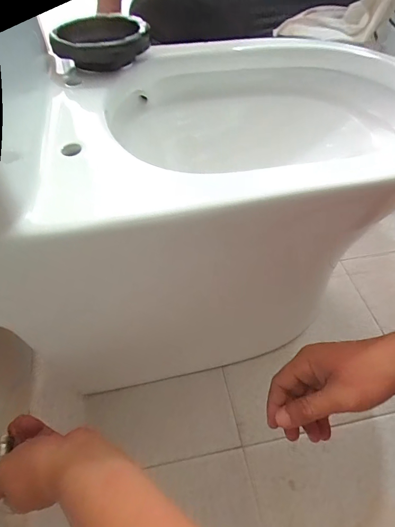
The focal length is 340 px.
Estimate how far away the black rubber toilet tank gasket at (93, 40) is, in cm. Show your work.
Edges: (49, 42), (150, 42)
Actual span ~ 12.4 cm
Span in pixels = 150 - 49 = 101 px
Distance = focal length * actual span / span in pixels = 340 * 12.4 / 101 = 41.7 cm
